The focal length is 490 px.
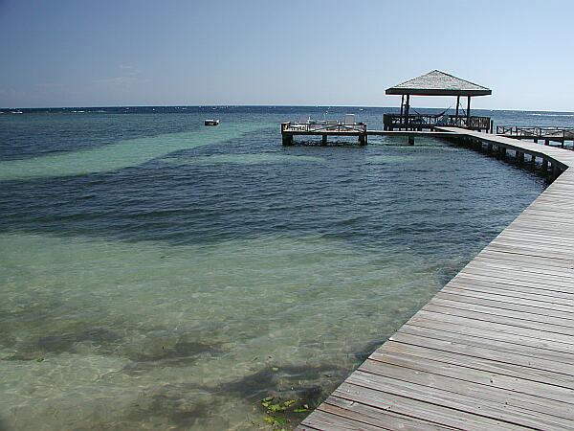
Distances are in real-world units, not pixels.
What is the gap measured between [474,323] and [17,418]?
4.02 m

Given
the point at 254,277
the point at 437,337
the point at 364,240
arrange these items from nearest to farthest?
the point at 437,337 → the point at 254,277 → the point at 364,240

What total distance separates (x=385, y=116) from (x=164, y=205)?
2509cm

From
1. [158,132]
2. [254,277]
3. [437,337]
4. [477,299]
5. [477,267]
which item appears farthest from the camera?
[158,132]

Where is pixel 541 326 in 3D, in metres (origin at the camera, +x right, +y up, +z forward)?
(2.13, -0.92, 4.12)

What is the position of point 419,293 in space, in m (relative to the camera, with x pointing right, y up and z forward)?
(1.85, -1.09, 6.89)

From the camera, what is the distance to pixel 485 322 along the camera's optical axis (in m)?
4.19

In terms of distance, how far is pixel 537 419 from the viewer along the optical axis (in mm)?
2852

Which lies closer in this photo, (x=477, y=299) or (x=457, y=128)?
(x=477, y=299)

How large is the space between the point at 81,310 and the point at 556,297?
5.57 meters

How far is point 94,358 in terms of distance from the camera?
522cm

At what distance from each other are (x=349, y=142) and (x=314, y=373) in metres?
29.6

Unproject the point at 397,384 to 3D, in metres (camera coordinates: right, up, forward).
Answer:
(0.72, -1.10, 3.21)

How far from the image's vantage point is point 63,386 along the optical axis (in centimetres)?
474

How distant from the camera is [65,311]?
6434mm

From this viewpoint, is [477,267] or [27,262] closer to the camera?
[477,267]

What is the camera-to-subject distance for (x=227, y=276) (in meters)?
7.64

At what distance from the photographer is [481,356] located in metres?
3.60

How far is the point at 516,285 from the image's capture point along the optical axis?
505 cm

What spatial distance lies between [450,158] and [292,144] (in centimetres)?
1052

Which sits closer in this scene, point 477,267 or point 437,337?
point 437,337

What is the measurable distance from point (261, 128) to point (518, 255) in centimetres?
5258

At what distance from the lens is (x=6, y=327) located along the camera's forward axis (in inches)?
237
